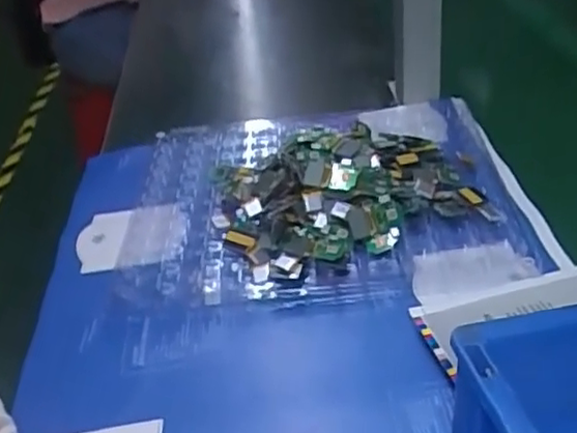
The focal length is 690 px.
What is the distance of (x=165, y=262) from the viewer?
0.505 m

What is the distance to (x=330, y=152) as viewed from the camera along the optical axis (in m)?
0.549

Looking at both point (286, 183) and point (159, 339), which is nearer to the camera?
point (159, 339)

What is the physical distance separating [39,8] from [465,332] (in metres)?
1.389

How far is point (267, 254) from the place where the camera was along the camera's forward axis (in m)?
0.492

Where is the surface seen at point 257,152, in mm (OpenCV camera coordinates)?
(-28, -58, 630)

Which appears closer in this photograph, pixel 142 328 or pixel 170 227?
pixel 142 328

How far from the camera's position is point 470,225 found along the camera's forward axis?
0.502 metres

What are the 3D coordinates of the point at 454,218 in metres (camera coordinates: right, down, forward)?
(0.123, 0.001, 0.509)

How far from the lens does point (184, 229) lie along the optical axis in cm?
54.4

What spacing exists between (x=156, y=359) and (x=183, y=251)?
97 mm

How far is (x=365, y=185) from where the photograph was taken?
51.6 cm

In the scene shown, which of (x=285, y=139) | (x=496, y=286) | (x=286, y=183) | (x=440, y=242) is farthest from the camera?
(x=285, y=139)

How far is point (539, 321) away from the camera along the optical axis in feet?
1.111

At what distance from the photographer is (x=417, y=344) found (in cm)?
41.2

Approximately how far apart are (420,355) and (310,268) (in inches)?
4.14

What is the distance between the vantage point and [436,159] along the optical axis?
57.9 centimetres

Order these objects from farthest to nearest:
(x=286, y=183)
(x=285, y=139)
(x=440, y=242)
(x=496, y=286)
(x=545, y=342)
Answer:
(x=285, y=139) → (x=286, y=183) → (x=440, y=242) → (x=496, y=286) → (x=545, y=342)

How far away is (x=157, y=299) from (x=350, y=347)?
0.448 feet

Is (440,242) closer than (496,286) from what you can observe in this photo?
No

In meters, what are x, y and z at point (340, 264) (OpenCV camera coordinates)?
(0.036, 0.034, 0.482)

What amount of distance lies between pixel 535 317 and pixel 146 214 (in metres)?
0.334

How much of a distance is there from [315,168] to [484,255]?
0.145 m
